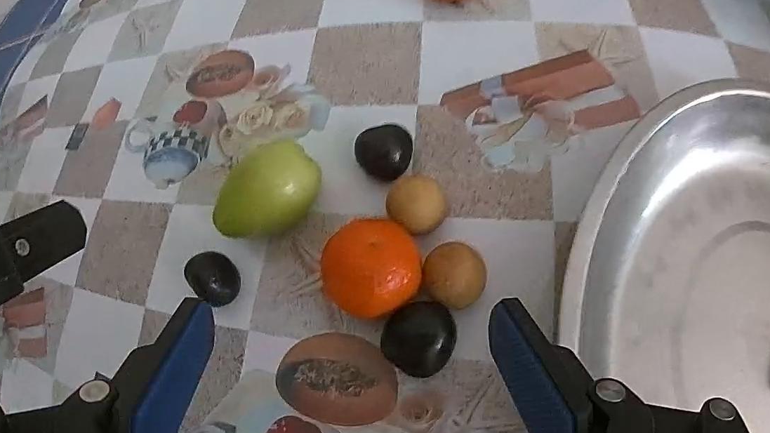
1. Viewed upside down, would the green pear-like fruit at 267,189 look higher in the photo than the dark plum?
no
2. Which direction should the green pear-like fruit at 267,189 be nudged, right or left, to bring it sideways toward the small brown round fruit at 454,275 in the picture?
right
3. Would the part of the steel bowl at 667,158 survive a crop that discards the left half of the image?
yes
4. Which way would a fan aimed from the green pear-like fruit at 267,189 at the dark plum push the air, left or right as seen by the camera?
right
